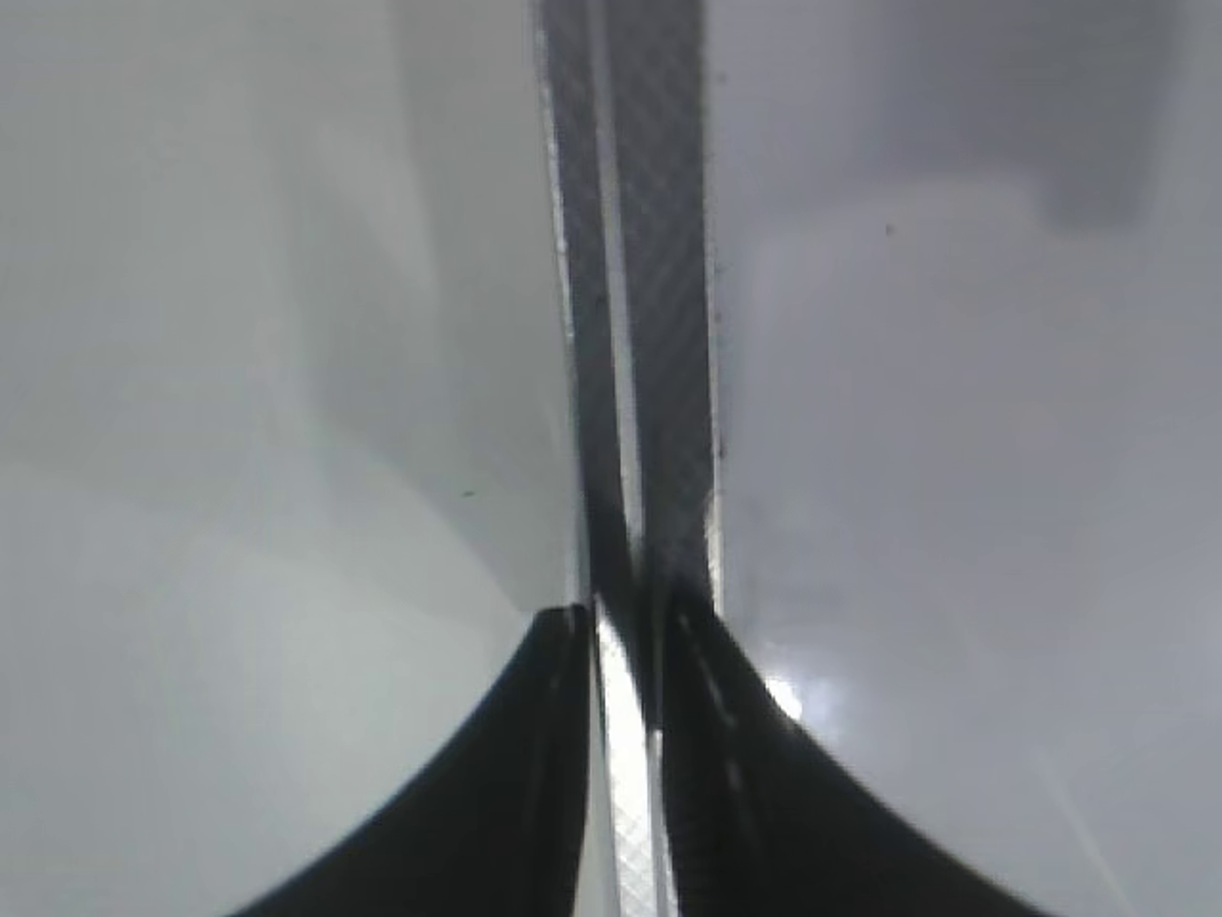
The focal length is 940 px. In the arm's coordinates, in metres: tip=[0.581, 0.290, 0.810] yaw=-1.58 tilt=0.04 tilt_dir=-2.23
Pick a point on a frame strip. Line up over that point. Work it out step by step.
Frame strip: pixel (650, 285)
Where the gripper would land: (628, 649)
Gap right in the image ≈ 0.003 m
Gap up in the image ≈ 0.051 m
Image right, in the arm's axes = (cos(yaw), sin(yaw)) = (cos(-1.58), sin(-1.58)) = (-0.009, -1.000)
Image up, in the arm's axes = (-sin(yaw), cos(yaw)) = (1.000, -0.009)
Move = gap right · image right + gap up · image up = 0.003 · (-0.009, -1.000) + 0.051 · (1.000, -0.009) = (0.051, -0.003) m
Target = tip + move = (0.581, 0.290) + (0.051, -0.003) = (0.632, 0.287) m
Length of the move = √(0.051² + (-0.003)²) = 0.051 m
Lined up before the move (within 0.02 m)? 0.051 ≥ 0.02, so no
